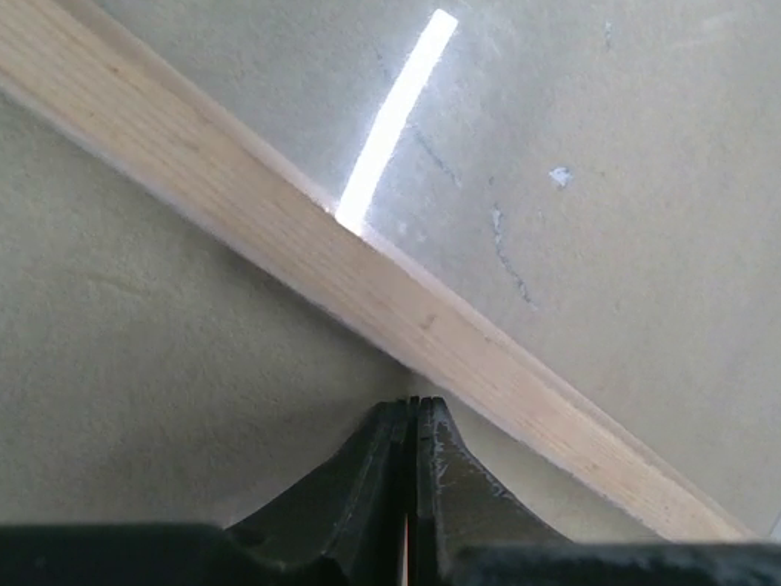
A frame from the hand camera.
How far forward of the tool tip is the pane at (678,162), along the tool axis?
~2.7 in

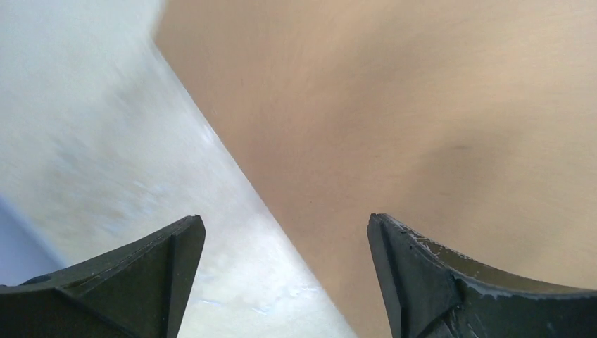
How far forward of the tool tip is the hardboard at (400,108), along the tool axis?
~5.3 in

